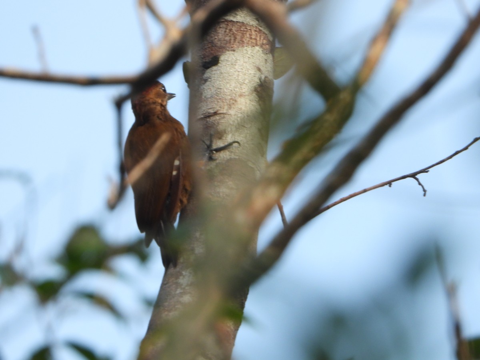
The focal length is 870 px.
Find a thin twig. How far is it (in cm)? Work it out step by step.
Position in the image: (121, 167)
Endpoints: (113, 209), (121, 102)
Size in pixels = sqrt((121 - 113)**2 + (209 - 102)**2) = 107 px
Real size ~ 9.3 cm
Depth = focal length * real size / size in pixels = 870 * 9.3 / 107 = 75.6 cm
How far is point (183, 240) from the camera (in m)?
0.79
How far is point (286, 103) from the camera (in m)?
0.71
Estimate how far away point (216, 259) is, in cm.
66.5
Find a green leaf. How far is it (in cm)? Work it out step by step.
Position in the image: (100, 302)
Endpoints: (76, 291), (124, 317)
Size in pixels = sqrt((124 - 76)**2 + (317 - 291)**2) = 55 px
Real size ~ 4.8 cm
Depth = focal length * real size / size in pixels = 870 * 4.8 / 55 = 75.9 cm
